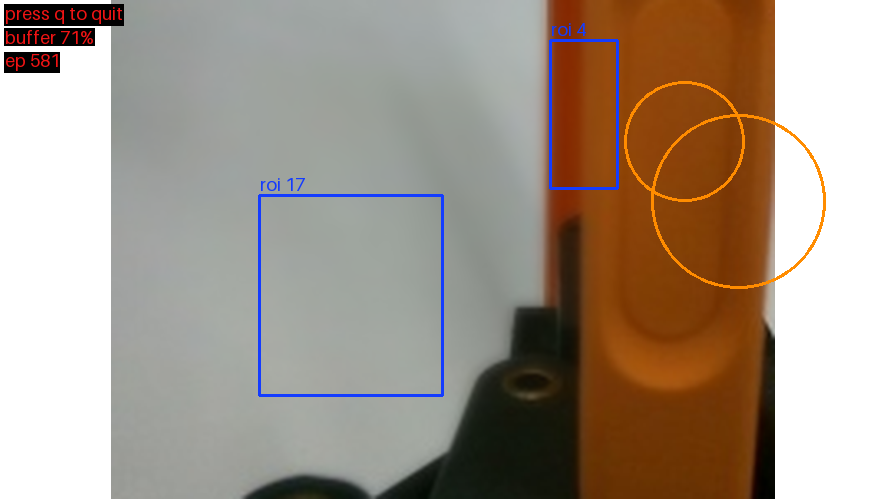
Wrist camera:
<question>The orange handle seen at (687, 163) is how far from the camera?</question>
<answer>~46 millimeters</answer>
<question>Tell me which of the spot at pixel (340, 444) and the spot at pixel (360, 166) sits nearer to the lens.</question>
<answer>The spot at pixel (340, 444)</answer>
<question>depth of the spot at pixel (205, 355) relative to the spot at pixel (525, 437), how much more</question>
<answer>~134 millimeters</answer>
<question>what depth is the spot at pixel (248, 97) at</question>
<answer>~285 millimeters</answer>
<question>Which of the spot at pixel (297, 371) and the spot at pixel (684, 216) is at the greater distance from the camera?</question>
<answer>The spot at pixel (297, 371)</answer>
